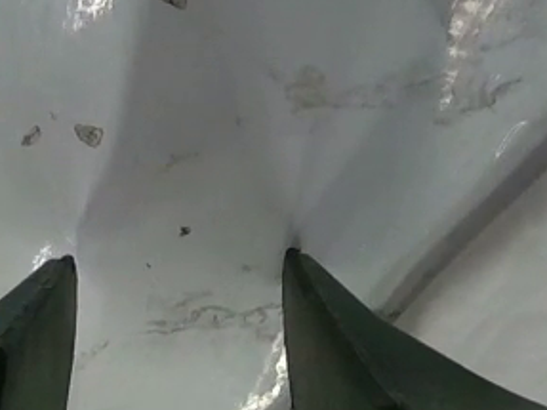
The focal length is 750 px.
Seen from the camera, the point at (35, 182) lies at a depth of 14.6 centimeters.
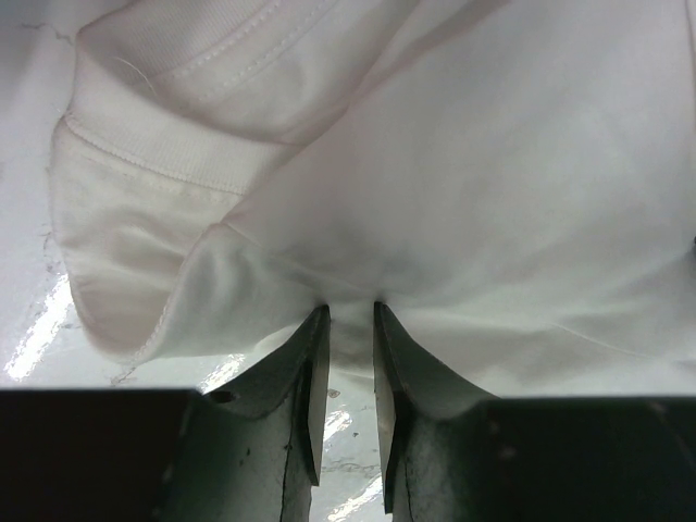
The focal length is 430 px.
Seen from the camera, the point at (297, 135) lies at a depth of 12.1 centimeters.
